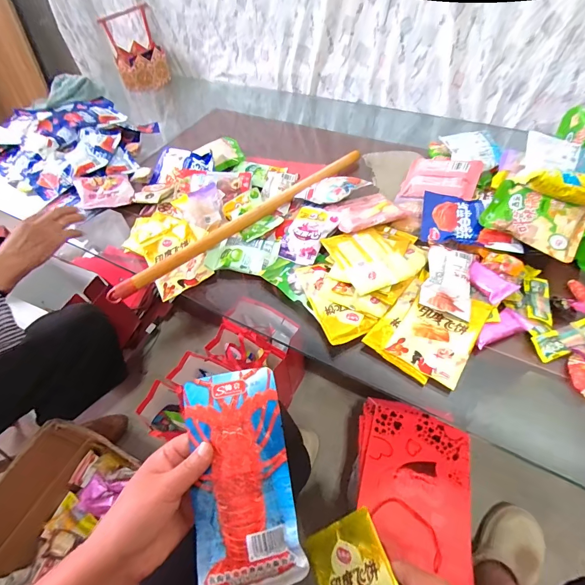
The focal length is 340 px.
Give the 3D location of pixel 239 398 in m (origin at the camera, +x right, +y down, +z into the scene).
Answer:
(-0.056, 0.112, 0.365)

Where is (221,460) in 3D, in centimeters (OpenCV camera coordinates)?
(-6.9, 16.4, 33.9)

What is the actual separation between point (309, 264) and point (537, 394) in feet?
2.452

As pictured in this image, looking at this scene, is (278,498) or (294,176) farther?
(294,176)

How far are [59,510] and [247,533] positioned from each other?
697 millimetres

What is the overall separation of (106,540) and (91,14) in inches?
64.50

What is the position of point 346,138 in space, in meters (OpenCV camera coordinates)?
(0.174, -0.504, 1.117)

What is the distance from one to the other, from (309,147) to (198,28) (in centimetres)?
49.7

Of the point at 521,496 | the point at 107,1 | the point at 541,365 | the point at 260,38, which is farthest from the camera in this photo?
the point at 107,1

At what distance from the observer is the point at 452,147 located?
0.723 meters

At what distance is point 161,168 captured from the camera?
2.700ft

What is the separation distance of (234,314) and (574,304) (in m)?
0.698

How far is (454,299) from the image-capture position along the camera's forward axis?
54.3cm

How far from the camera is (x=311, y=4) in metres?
0.872

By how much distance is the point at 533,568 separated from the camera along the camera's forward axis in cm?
68.3

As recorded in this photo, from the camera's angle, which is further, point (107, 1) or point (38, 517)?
point (107, 1)

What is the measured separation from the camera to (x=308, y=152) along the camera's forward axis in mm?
1186

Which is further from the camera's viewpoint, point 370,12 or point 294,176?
point 370,12

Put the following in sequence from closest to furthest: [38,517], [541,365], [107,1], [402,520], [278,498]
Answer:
[278,498]
[541,365]
[402,520]
[38,517]
[107,1]

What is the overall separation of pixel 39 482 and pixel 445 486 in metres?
0.802

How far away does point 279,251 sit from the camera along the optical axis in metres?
0.653

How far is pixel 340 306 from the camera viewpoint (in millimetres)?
562

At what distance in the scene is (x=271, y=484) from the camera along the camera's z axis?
0.335 metres
